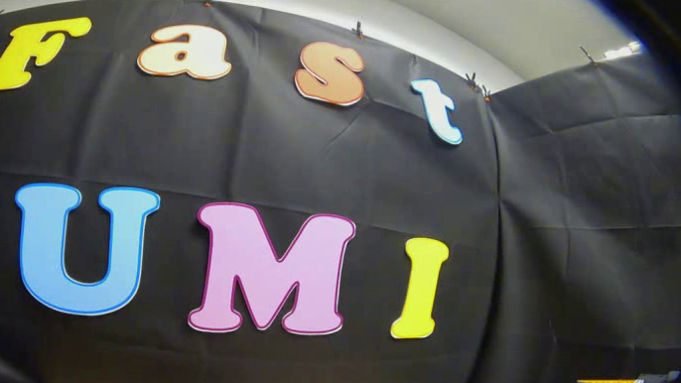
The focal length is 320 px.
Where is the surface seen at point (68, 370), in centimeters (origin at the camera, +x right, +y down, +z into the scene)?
(-60.2, 45.1, 42.1)

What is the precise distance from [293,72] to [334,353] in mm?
829

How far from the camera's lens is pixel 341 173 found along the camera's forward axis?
0.799 meters

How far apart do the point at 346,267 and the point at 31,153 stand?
0.802 m

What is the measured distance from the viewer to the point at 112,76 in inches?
23.32

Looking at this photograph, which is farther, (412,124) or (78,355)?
(412,124)

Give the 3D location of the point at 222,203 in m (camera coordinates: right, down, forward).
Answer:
(-0.242, 0.026, 0.635)

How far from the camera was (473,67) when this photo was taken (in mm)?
1404

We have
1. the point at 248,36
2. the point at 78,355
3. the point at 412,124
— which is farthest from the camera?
the point at 412,124

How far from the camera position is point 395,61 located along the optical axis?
1.080 meters

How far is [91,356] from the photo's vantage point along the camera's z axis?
1.493ft

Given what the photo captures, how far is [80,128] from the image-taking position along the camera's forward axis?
20.97 inches

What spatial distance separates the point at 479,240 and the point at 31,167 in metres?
1.258

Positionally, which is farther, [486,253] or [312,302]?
[486,253]

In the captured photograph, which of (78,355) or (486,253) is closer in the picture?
(78,355)

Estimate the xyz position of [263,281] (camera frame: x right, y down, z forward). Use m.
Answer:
(-0.157, 0.212, 0.631)

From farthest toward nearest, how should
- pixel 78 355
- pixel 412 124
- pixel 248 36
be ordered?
pixel 412 124
pixel 248 36
pixel 78 355

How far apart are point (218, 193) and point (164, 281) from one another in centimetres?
24.0

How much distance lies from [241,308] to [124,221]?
325mm

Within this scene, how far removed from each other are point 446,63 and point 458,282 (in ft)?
3.414

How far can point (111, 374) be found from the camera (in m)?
0.465

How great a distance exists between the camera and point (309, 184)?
0.745 metres

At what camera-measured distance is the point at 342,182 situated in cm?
79.2
